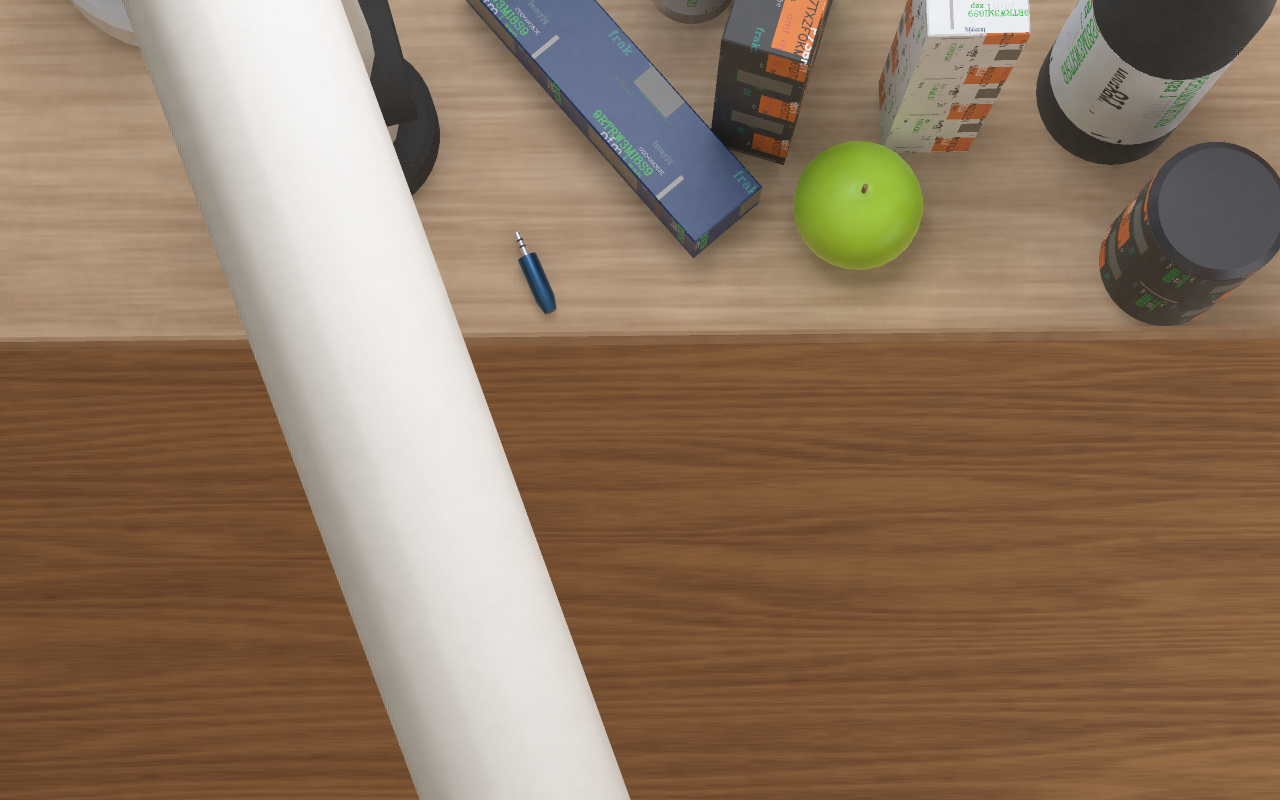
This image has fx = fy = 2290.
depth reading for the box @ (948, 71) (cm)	104.6
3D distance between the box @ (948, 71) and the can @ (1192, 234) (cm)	13.6
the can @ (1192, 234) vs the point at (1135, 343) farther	point at (1135, 343)
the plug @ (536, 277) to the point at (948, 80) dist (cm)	23.9
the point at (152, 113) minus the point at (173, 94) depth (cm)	64.3
